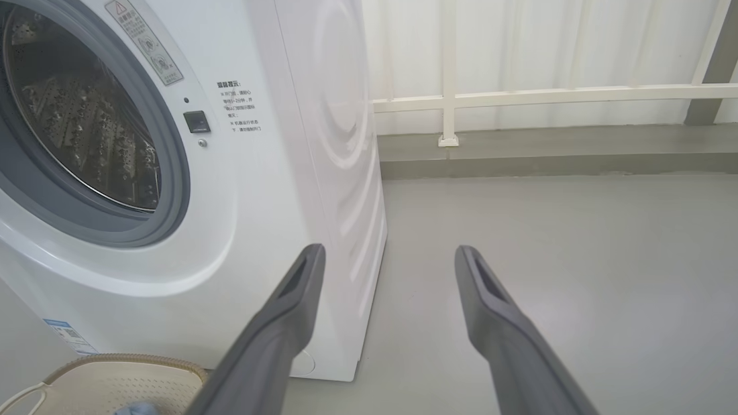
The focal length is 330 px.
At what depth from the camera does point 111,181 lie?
652mm

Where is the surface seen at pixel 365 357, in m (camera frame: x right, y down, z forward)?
(-0.008, 0.272, 0.587)

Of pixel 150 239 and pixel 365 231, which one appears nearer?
pixel 150 239

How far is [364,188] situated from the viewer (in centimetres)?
63.1

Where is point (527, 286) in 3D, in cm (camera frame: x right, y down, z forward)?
(33.5, 16.7, 67.8)

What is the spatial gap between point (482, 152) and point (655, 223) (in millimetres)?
525

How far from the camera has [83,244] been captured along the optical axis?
0.48 meters

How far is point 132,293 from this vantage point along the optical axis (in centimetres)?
48.9

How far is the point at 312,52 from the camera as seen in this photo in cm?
38.4

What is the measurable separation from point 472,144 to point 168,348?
3.484ft

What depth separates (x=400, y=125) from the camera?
1.30m

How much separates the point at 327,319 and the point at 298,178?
204 millimetres

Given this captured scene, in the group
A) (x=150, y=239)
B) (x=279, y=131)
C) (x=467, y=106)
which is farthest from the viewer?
(x=467, y=106)

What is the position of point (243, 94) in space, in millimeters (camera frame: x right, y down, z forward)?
(-110, -98, 296)

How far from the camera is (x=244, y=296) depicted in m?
0.44

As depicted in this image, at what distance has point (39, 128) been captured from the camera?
501 mm

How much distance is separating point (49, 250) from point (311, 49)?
0.50 m

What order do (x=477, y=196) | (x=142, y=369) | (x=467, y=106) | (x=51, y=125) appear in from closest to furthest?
(x=142, y=369), (x=51, y=125), (x=477, y=196), (x=467, y=106)

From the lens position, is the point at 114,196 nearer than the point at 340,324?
No

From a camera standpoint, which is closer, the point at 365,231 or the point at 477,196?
the point at 365,231

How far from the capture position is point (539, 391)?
0.06 m

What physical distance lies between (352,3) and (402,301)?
0.56m

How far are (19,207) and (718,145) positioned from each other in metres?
1.67
